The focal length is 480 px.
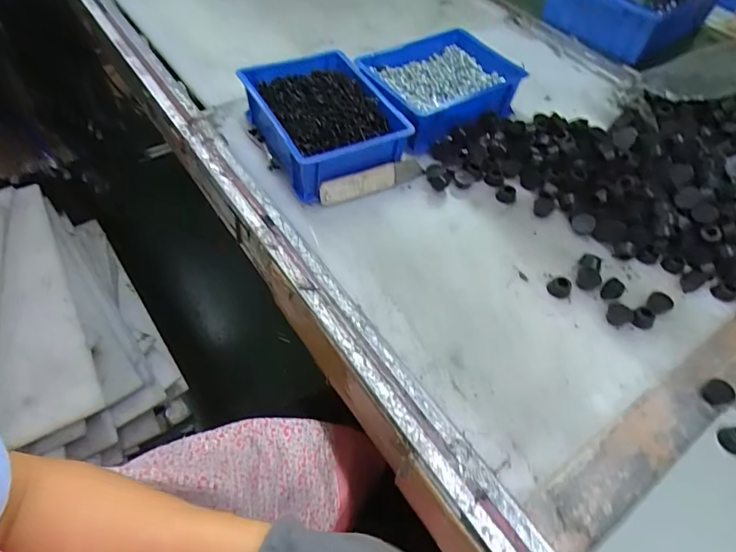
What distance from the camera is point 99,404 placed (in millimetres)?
787

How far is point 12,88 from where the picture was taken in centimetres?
91.5

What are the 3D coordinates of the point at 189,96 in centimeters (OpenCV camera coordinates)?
(-23.9, -24.0, 64.2)

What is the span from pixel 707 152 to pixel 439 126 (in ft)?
1.061

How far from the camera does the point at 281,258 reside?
49.7 centimetres

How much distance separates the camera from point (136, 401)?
34.88 inches

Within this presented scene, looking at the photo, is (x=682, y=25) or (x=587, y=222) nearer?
(x=587, y=222)

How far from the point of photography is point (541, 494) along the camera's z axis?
37.9 centimetres

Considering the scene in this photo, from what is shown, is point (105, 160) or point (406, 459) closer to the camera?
point (406, 459)

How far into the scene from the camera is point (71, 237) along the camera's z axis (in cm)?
108.7

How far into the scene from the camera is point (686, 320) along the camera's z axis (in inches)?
19.44

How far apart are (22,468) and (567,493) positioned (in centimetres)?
40.4

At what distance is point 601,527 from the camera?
1.222ft

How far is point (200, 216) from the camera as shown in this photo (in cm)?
116.7

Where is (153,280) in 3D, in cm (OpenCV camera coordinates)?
(-59.6, 1.4, 133.1)

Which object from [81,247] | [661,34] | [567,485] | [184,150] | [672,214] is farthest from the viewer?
[81,247]

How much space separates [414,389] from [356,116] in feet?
1.062

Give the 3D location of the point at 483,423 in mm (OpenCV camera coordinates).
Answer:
(99, 127, 412)

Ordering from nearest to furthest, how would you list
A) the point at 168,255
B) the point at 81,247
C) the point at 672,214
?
the point at 672,214
the point at 81,247
the point at 168,255

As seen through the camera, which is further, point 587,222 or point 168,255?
point 168,255

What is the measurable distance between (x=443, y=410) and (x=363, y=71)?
1.388ft

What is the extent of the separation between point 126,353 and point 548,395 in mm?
798

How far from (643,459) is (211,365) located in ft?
3.962
